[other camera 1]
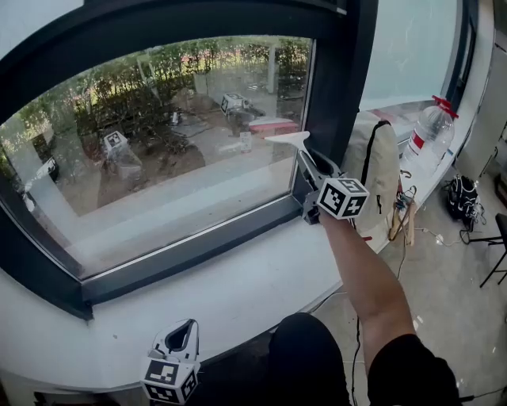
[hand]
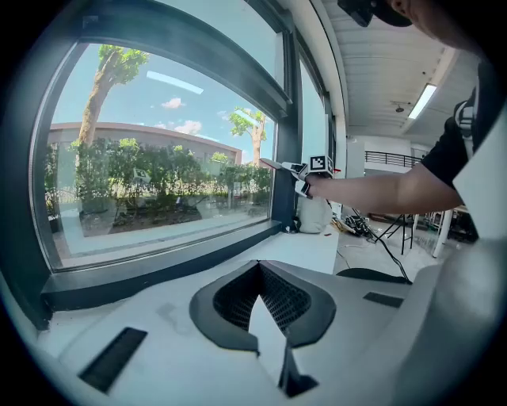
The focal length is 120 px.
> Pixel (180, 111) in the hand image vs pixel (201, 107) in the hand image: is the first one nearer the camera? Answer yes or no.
yes
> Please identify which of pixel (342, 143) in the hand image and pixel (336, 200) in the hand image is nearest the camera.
pixel (336, 200) in the hand image
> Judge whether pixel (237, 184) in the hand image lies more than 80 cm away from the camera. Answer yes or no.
no
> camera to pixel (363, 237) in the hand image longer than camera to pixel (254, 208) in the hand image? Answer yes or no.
yes
